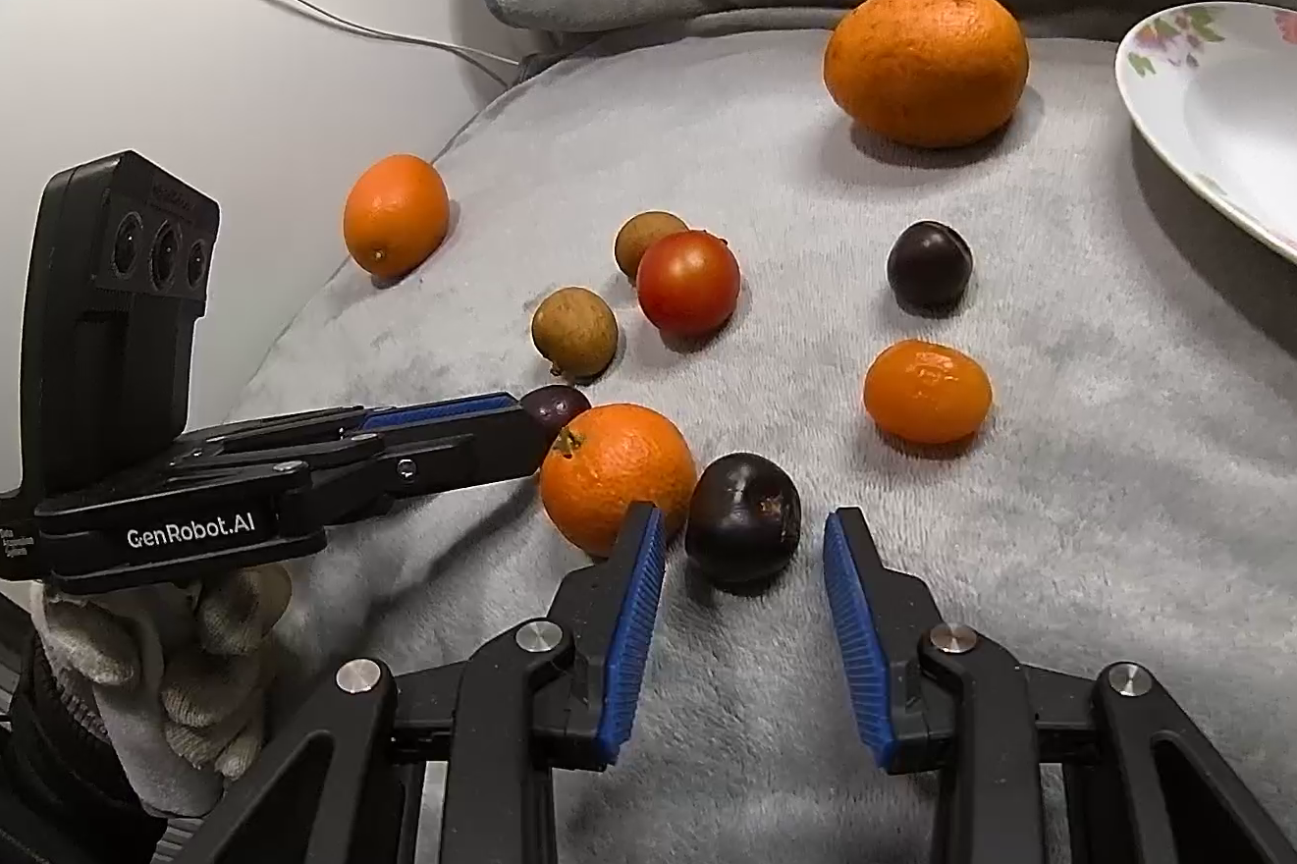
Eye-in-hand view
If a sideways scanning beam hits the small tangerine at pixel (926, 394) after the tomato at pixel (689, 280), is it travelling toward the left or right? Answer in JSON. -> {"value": "right"}
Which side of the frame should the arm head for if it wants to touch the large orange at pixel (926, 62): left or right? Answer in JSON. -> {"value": "right"}
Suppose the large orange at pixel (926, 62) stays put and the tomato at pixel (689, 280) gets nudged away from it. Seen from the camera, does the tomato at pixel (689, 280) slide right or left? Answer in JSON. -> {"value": "left"}
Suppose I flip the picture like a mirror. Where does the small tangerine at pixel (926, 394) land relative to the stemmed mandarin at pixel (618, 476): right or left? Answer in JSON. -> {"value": "left"}
